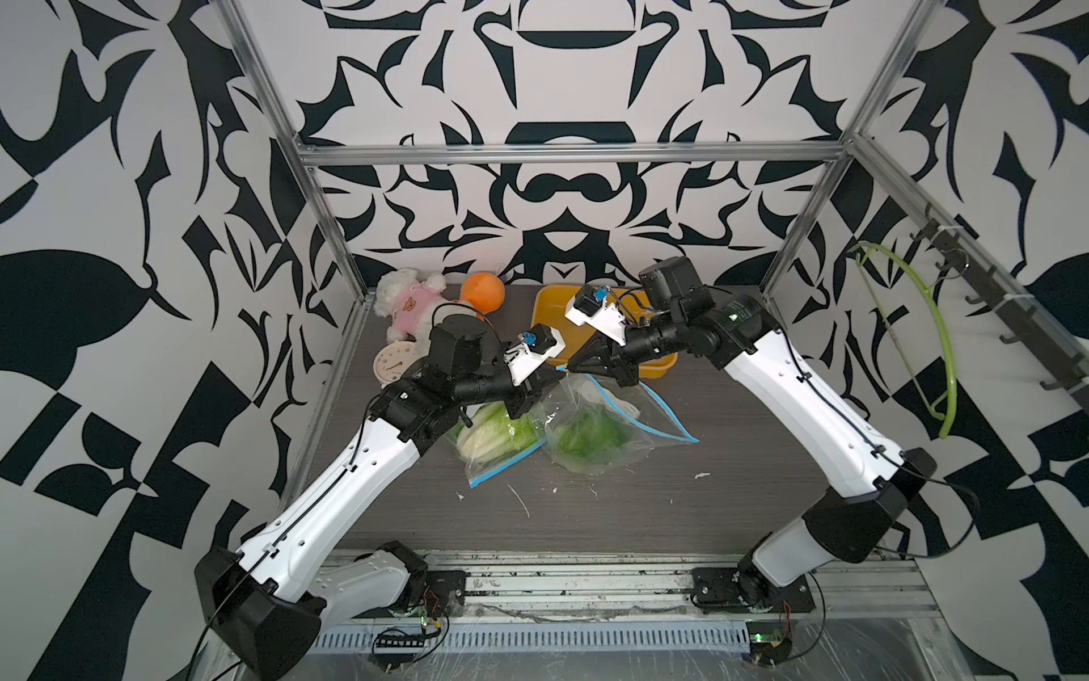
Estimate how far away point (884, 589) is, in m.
0.776
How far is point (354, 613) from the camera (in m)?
0.549
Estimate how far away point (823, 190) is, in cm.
102.3
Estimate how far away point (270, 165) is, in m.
0.882
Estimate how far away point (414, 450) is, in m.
0.492
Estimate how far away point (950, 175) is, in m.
0.726
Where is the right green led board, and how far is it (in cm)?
(767, 639), 71.2 cm
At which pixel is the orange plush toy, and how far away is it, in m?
(484, 291), 1.122 m
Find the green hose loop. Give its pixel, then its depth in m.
(950, 399), 0.675 m
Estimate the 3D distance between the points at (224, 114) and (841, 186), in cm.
127.4
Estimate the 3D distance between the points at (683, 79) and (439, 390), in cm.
77.2
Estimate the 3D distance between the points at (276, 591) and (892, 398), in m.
1.026
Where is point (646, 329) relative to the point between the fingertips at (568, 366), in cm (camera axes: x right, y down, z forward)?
10.2, -5.6, -7.9
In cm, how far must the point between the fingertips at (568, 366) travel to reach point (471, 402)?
16.3
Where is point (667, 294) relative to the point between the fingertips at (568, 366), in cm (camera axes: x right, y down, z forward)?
12.2, -10.1, -11.1
